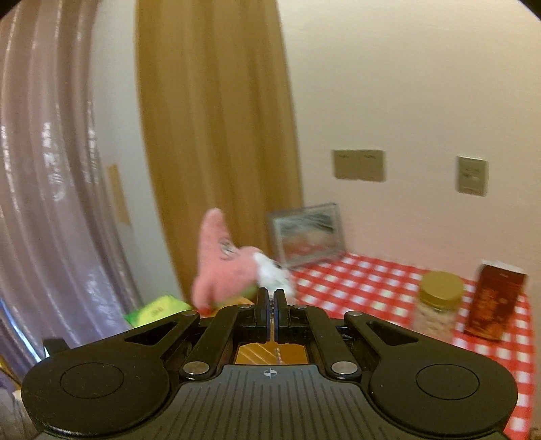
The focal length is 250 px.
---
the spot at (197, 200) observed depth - 0.594 m.
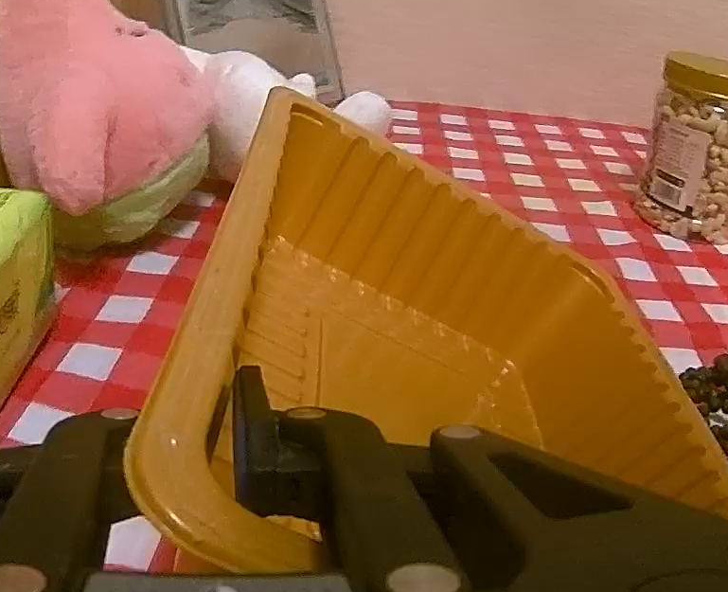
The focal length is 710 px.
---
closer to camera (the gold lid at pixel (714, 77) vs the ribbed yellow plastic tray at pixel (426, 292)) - The ribbed yellow plastic tray.
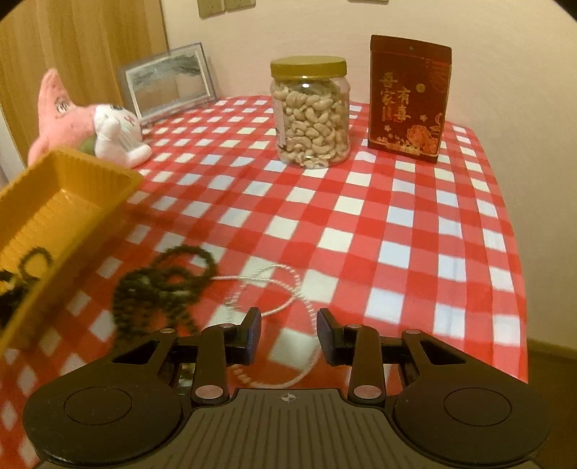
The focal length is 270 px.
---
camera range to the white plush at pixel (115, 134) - 0.335 m.
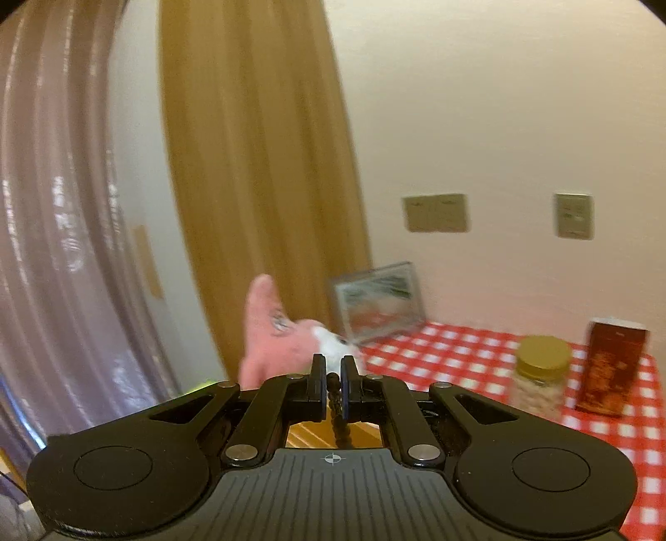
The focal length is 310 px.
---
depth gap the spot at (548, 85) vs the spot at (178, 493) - 0.363 m.
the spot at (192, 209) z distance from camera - 0.521 m.
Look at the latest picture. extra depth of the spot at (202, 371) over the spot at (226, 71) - 0.254 m.
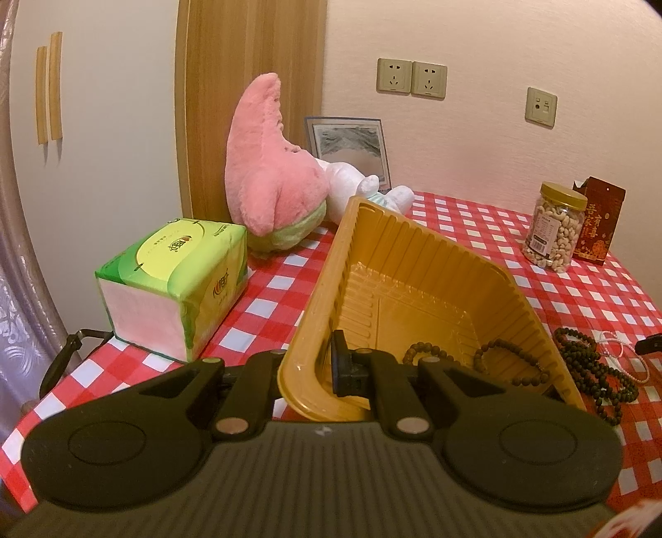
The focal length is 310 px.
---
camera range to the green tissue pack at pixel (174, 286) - 0.209 m.
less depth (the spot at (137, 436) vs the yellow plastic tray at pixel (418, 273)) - The spot at (137, 436).
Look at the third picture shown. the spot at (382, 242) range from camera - 0.237 m.
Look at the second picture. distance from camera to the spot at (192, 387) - 0.121 m.
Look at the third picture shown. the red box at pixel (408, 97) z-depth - 0.279 m.
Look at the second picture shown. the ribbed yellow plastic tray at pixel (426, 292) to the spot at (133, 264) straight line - 0.192 m.
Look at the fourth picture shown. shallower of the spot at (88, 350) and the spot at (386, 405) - The spot at (386, 405).
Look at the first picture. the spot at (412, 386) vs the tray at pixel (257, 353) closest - The spot at (412, 386).
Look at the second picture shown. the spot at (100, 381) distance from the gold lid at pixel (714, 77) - 0.477 m.
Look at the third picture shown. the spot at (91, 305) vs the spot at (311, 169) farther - The spot at (311, 169).
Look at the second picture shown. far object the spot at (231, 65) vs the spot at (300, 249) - The spot at (231, 65).
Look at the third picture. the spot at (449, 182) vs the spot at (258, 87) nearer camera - The spot at (449, 182).
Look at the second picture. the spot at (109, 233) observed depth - 0.407 m.
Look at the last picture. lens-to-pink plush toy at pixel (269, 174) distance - 0.342 m.
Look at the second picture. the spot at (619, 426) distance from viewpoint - 0.283 m.
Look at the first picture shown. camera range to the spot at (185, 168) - 0.554 m.
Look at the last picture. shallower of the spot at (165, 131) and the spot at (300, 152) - The spot at (165, 131).
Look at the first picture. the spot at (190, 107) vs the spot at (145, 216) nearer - The spot at (190, 107).
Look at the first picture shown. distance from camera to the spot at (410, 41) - 0.427 m.
